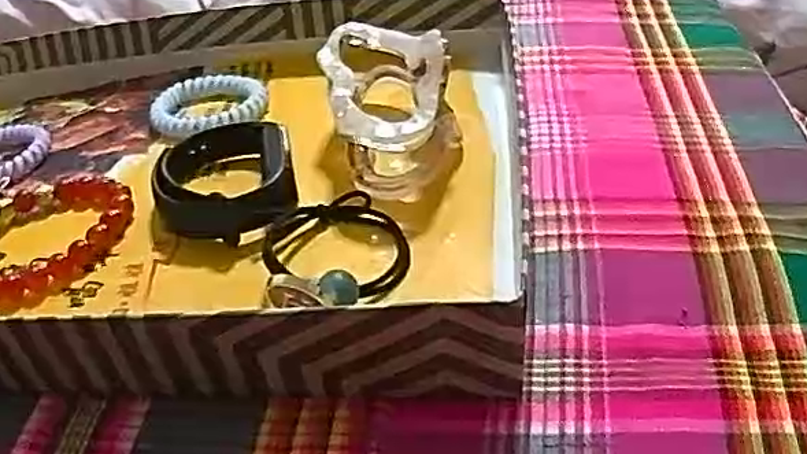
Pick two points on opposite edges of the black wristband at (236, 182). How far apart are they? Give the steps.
True size: about 5.3 cm
Opposite edges: (154, 199), (294, 171)
Size in the image = sqrt((294 - 154)^2 + (199 - 171)^2) = 143 px
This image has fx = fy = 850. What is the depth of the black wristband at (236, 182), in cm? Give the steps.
Distance = focal length * true size / size in the image = 850 * 5.3 / 143 = 31.5 cm
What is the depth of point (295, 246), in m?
0.289
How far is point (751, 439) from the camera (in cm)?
20.4
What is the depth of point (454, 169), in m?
0.314
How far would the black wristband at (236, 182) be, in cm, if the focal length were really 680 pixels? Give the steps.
Distance = focal length * true size / size in the image = 680 * 5.3 / 143 = 25.2 cm
